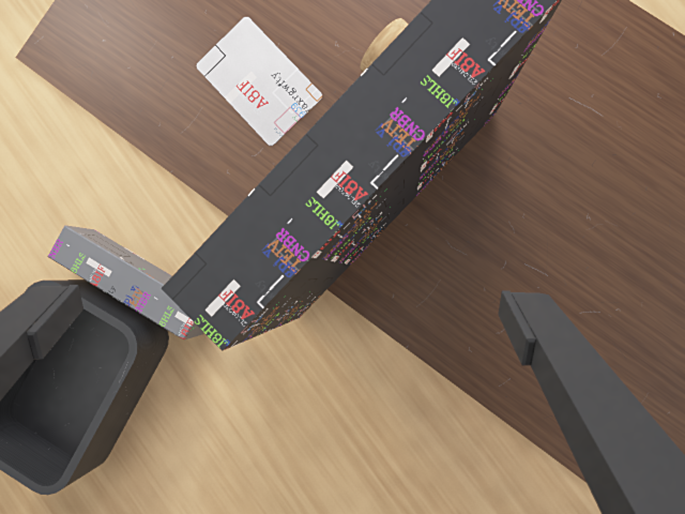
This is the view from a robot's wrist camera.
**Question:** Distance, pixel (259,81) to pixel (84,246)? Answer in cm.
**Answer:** 17.2

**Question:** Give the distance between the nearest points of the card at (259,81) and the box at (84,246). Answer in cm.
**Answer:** 12.1

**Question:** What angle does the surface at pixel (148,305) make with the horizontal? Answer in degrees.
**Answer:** 0

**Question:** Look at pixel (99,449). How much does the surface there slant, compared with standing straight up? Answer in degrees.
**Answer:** 0

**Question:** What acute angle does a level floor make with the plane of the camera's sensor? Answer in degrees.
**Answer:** 6

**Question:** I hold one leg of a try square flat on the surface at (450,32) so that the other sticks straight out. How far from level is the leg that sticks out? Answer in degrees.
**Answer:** 90

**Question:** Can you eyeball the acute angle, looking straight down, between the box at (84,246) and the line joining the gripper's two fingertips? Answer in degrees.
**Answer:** 29

